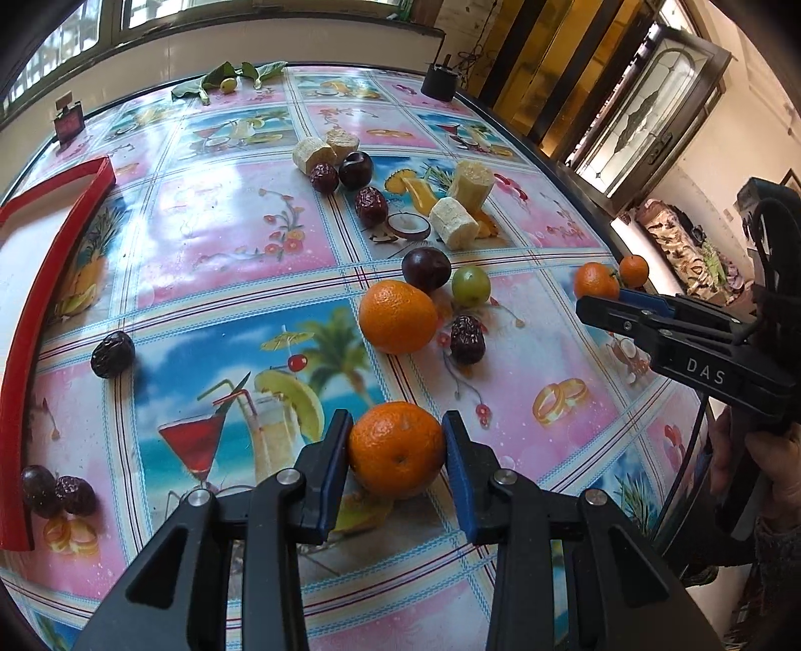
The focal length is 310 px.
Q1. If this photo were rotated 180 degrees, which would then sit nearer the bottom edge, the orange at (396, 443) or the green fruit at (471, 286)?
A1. The green fruit.

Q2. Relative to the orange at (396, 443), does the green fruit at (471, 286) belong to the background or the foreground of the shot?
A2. The background.

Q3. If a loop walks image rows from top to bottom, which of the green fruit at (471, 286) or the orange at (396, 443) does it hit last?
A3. The orange.

